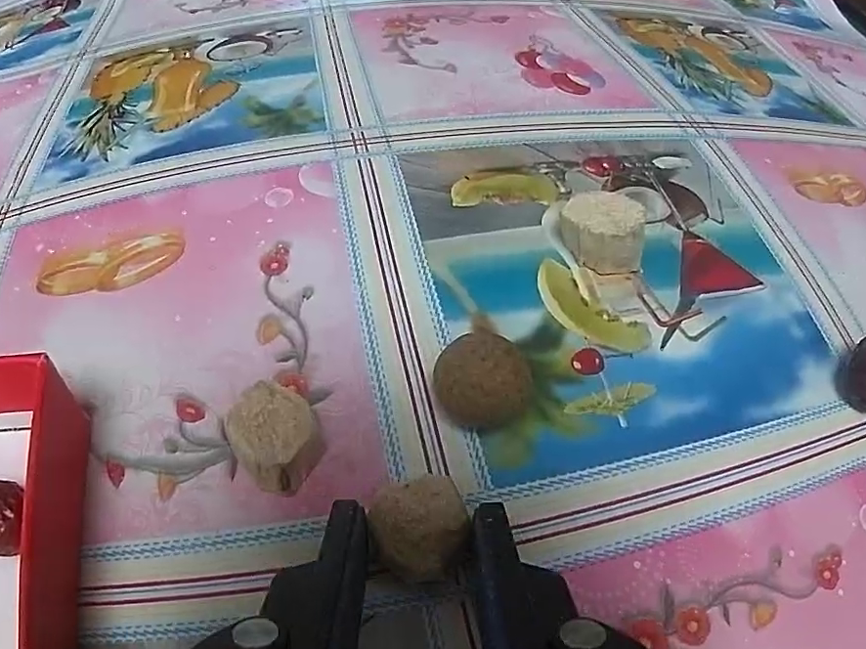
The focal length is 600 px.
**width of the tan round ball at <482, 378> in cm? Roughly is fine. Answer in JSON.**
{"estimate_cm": 2}

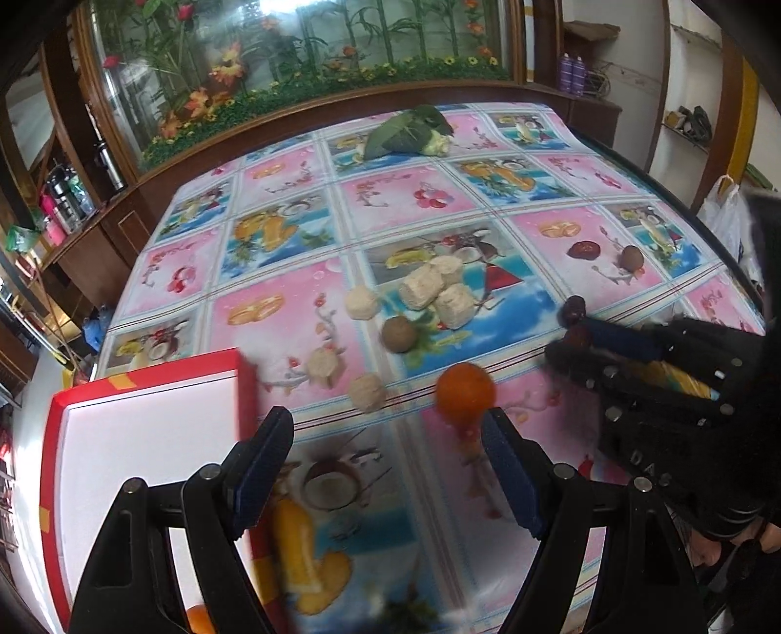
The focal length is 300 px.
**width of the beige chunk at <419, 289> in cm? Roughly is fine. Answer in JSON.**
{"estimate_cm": 3}

